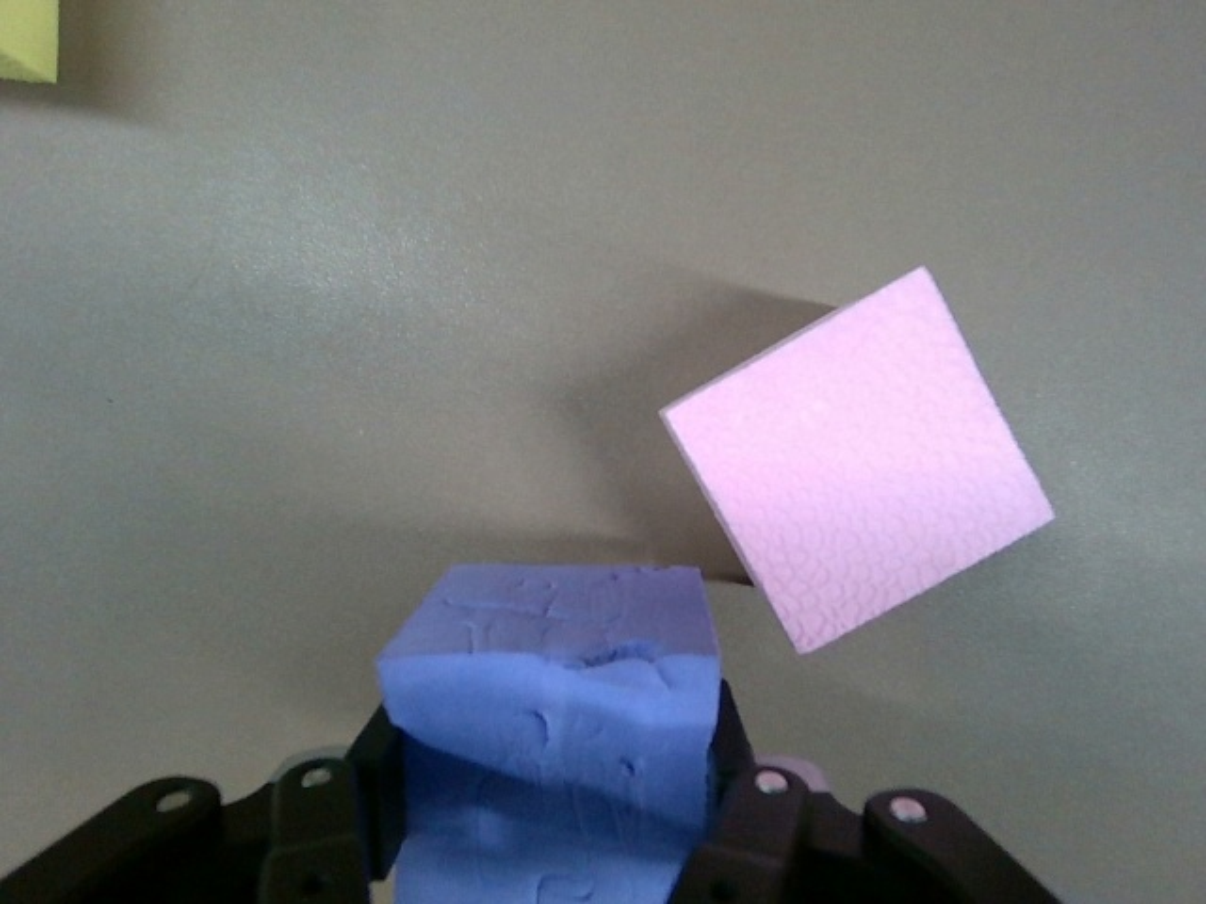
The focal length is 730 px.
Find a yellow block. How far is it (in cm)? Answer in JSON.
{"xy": [40, 32], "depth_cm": 20.5}
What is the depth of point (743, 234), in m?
0.21
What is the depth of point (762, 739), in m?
0.22
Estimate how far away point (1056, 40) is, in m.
0.20
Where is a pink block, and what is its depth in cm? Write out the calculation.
Pixel: (860, 466)
Edge pixels: (729, 534), (988, 391)
Span in the image = √((988 - 729)² + (534 - 391)²) = 296 px
Real span ≈ 6.0 cm
Distance from the camera = focal length × real span / span in the image = 730 × 6.0 / 296 = 14.8 cm
